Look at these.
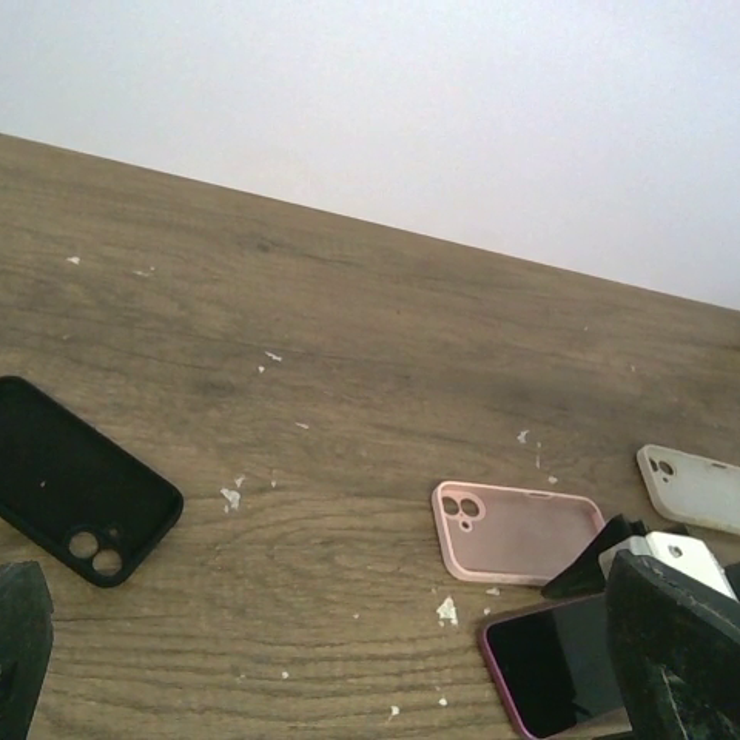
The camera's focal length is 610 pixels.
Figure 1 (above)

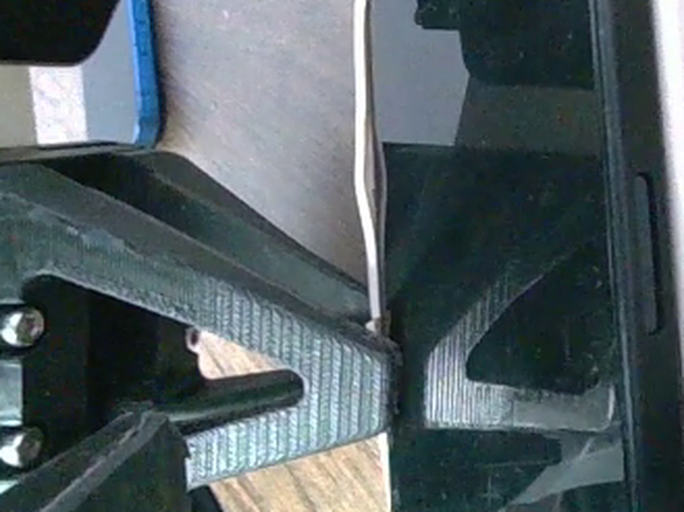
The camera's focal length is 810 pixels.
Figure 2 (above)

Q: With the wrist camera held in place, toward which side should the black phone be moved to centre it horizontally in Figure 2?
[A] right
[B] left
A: B
